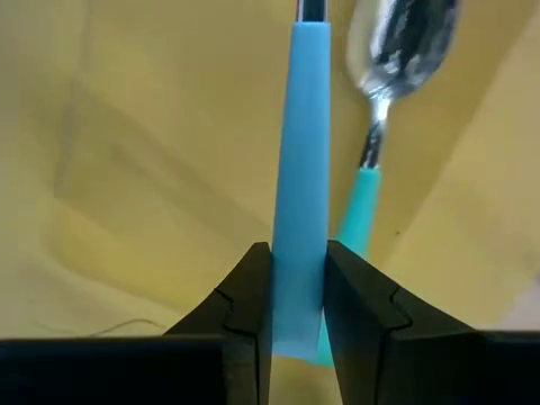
At full length, the light blue handle near (304,170) measures close to 89 mm.
The real-world width of the light blue handle near (304,170) is close to 13 mm.
